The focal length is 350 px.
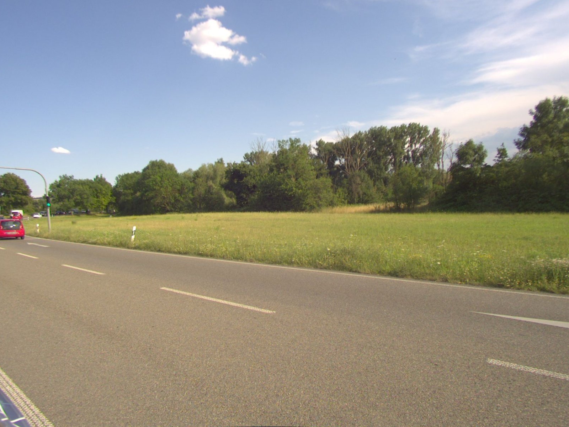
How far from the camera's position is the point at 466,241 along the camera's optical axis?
508 inches

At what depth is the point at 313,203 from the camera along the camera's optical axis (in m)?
58.5

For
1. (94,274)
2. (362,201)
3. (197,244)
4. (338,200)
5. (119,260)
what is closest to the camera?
(94,274)

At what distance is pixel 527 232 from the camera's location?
15.3 m

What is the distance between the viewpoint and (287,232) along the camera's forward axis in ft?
63.0

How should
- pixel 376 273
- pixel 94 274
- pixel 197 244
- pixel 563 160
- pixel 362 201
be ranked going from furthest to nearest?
pixel 362 201 → pixel 563 160 → pixel 197 244 → pixel 94 274 → pixel 376 273

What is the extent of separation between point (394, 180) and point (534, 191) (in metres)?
15.2

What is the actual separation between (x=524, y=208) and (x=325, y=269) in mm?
34180

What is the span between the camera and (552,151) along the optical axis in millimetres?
36691

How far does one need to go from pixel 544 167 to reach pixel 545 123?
6.71 metres

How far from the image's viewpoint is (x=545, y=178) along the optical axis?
3713 cm

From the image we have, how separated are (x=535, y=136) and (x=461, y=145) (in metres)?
6.72

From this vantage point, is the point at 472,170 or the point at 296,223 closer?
the point at 296,223

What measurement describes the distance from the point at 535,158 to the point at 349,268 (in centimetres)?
3720

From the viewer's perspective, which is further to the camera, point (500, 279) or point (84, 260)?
point (84, 260)

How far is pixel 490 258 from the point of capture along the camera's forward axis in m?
8.95

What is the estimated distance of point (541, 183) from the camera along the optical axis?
117 ft

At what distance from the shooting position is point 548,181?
34.9 meters

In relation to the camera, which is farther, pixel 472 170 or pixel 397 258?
pixel 472 170

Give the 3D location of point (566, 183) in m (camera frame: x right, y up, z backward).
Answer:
(25.52, 2.68, -33.25)

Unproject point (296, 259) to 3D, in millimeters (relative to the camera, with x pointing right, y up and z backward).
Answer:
(343, -1340, -10701)

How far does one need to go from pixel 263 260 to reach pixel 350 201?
7014 centimetres

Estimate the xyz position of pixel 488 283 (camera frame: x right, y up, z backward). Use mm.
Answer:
(4066, -1349, -7270)
